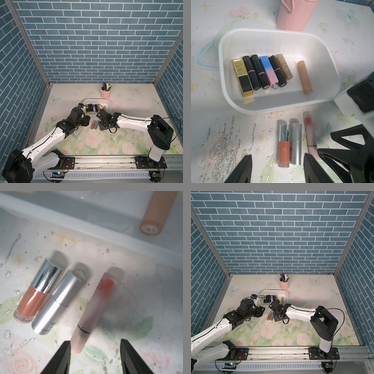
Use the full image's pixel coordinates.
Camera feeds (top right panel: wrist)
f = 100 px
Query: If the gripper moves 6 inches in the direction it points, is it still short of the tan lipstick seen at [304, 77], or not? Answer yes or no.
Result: yes
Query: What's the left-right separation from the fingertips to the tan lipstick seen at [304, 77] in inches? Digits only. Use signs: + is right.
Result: 2.8
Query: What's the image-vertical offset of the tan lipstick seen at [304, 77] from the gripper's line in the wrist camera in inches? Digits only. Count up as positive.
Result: 0.4
